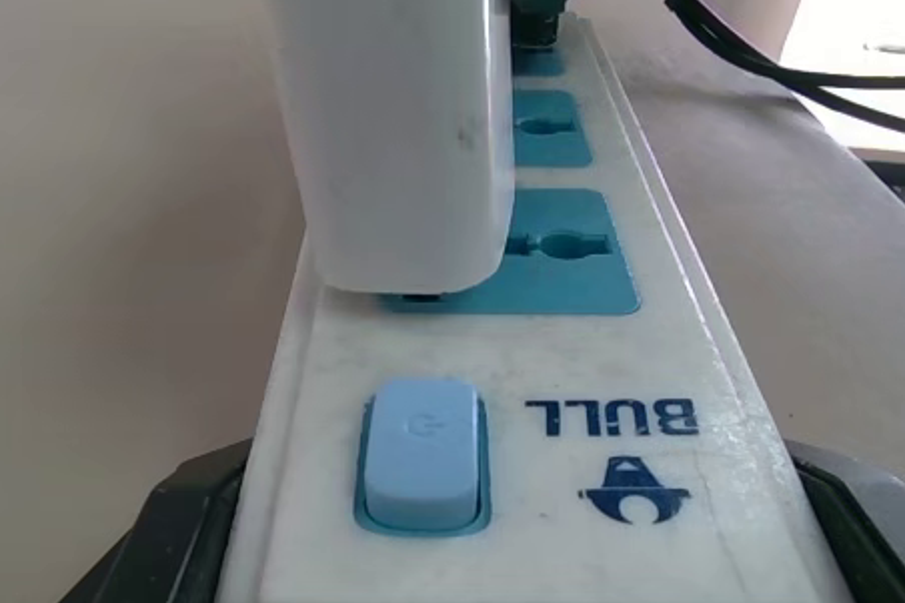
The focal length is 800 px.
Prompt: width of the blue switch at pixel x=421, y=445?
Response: The blue switch at pixel x=421, y=445 measures 0.012m across.

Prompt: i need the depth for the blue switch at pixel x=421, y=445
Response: The z-distance from the camera to the blue switch at pixel x=421, y=445 is 0.079m.

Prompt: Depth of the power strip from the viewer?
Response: The image puts the power strip at a depth of 0.072m.

